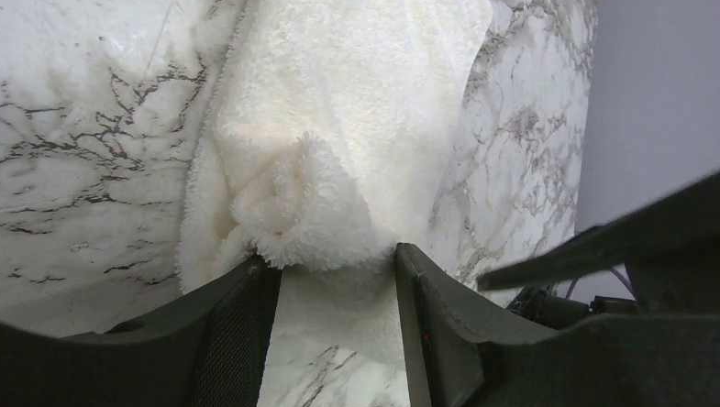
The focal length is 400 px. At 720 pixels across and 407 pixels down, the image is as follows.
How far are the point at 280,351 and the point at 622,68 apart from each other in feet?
2.404

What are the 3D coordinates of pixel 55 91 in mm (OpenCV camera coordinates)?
(-80, -29, 102)

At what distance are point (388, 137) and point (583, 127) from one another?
1.977ft

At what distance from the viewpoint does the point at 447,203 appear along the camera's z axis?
0.293 meters

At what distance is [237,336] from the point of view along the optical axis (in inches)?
3.56

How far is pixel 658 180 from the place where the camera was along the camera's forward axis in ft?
2.173

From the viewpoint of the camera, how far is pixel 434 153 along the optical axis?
9.34 inches

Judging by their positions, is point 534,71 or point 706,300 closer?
point 706,300

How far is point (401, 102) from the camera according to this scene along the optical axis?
0.669 ft

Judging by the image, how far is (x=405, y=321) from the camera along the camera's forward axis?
12.1 cm

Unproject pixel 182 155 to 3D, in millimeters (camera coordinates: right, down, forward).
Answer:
(-59, -16, 132)

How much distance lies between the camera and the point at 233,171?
0.446 feet

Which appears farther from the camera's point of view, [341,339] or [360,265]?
[341,339]

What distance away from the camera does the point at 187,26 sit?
0.416 ft

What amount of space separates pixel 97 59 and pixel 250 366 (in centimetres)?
9.4

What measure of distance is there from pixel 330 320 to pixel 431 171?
0.113 metres

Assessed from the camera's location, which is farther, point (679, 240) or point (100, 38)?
point (679, 240)
